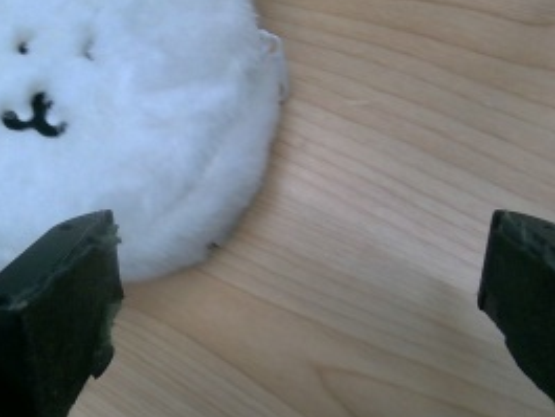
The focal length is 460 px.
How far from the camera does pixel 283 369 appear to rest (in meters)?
0.13

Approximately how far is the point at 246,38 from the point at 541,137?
0.301 ft

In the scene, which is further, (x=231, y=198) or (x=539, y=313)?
(x=231, y=198)

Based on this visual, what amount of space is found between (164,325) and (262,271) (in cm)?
3.5

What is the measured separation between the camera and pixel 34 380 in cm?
6.3

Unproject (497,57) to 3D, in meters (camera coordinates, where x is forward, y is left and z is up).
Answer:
(0.147, -0.070, 0.048)

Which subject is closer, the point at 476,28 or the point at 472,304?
the point at 472,304

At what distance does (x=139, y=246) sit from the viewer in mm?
127

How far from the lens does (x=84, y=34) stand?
0.479ft

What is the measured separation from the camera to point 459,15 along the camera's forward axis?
6.06 inches

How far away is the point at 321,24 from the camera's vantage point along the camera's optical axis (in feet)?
0.54

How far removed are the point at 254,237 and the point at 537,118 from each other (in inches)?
3.65

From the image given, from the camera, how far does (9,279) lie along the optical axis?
0.218 ft

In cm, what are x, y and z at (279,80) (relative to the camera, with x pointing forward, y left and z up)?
(14.5, -0.1, 4.1)

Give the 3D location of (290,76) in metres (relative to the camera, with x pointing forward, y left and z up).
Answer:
(0.159, -0.004, 0.046)

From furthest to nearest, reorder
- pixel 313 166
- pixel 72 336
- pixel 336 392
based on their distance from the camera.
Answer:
pixel 313 166 → pixel 336 392 → pixel 72 336

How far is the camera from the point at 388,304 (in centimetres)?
13.0

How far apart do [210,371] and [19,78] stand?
113 mm

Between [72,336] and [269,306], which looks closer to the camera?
[72,336]

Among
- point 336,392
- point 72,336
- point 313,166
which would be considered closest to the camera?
point 72,336

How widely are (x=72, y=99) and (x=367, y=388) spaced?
12.3 centimetres

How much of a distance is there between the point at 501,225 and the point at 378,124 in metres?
0.07

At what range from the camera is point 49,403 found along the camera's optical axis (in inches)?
2.62
